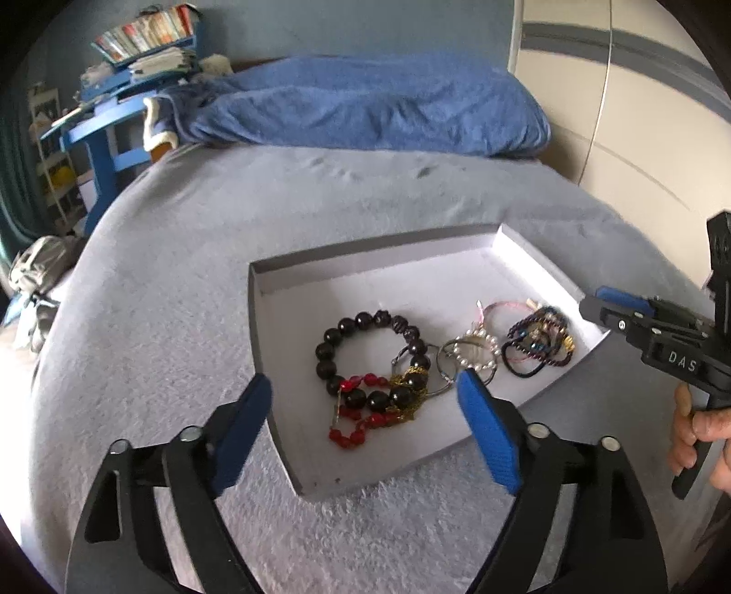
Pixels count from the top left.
Question: Please compute the straight-line distance between the shallow white cardboard tray seen at 365,273 and the point at 306,340. (in m) Answer in JSON.
Answer: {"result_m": 0.095}

Question: distance from the point at 309,91 to the point at 521,458? (in m) Answer in JSON.
Answer: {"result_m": 0.969}

Question: Not the pixel distance, the real one: how far is the point at 391,66 from the point at 277,99? (in m) Answer in JSON.
Answer: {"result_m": 0.466}

Question: Tell me how much more distant the point at 212,233 is than the point at 521,458. (in m) Answer in JSON.
Answer: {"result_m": 0.266}

